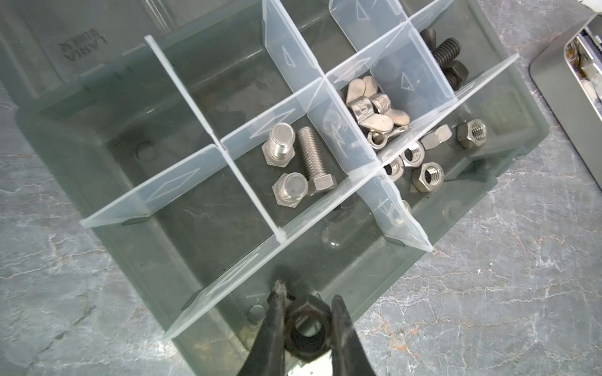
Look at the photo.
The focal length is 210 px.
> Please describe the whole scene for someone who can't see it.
A translucent grey organizer box with clear dividers sits on a grey surface with a marble-like pattern. Some compartments hold metal bolts, wing nuts, hex nuts and dark fasteners, while others are empty. At the bottom edge, dark gripper fingers are at a dark hex nut.
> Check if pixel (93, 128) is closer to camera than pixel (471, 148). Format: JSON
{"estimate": true}
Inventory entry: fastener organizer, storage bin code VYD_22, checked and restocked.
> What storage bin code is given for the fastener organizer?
The storage bin code is VYD_22.
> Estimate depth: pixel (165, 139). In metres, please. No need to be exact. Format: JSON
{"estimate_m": 0.16}
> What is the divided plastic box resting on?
A grey, marble-patterned surface.
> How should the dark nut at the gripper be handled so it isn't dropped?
Grip it firmly across opposite flat sides.
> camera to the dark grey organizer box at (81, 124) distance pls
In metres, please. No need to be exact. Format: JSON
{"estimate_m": 0.13}
